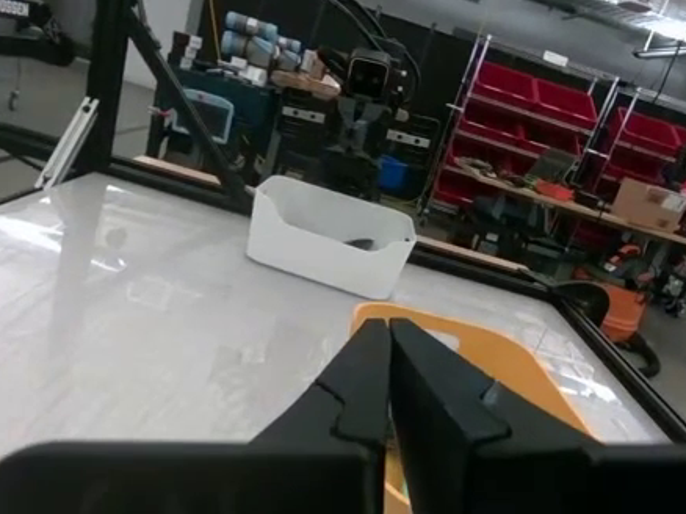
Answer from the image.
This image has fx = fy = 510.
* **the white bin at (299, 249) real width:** 18.2 cm
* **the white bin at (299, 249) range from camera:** 58.5 cm
